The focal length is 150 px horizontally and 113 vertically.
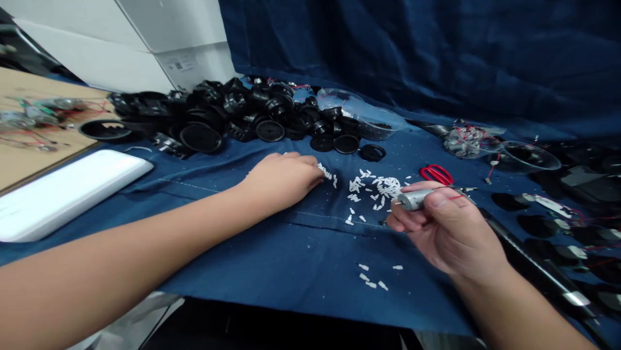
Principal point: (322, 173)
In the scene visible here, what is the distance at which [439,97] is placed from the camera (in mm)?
412

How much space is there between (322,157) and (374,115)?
1.153 ft

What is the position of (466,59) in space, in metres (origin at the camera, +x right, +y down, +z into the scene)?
(0.302, -0.319, 0.320)

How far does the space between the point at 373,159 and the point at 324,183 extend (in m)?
0.153

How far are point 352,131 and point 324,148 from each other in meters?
0.109

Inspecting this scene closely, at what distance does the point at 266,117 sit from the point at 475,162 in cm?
60.3

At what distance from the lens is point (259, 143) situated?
0.332 m

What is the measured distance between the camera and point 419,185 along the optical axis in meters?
0.170

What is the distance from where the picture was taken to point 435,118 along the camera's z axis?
0.489 m

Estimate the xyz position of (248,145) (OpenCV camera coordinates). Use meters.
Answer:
(-0.161, -0.080, 0.325)

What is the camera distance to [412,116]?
0.497m

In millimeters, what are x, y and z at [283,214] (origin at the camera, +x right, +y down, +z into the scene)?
(-62, 86, 241)

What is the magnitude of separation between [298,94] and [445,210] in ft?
1.912

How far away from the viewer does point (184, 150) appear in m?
0.249

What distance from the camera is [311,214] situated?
24.9 centimetres

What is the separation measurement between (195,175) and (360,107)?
1.863 feet

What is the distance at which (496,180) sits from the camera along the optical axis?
16.78 inches

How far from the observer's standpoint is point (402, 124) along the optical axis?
0.517 m
